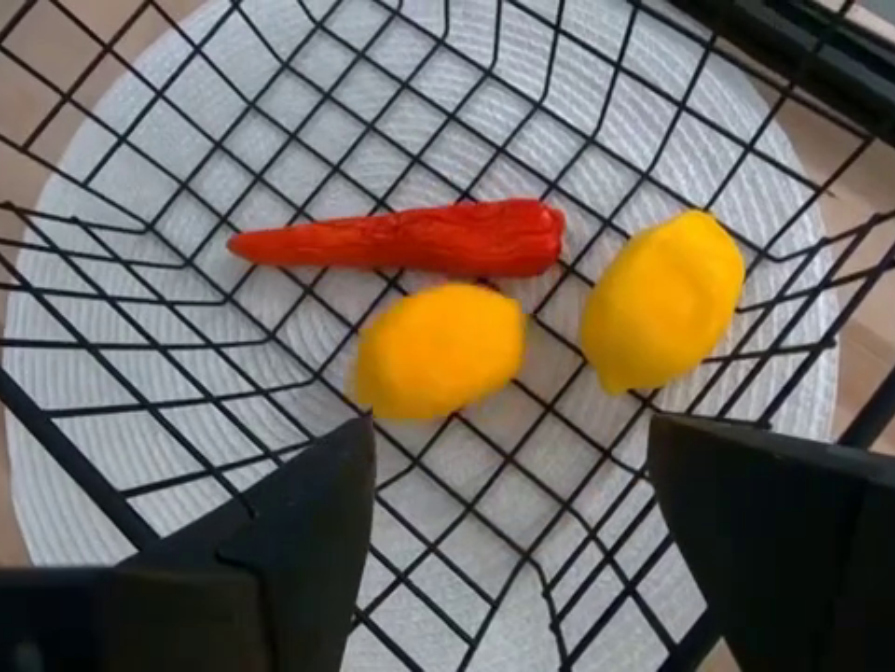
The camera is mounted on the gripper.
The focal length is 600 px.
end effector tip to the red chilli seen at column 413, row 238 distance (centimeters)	15
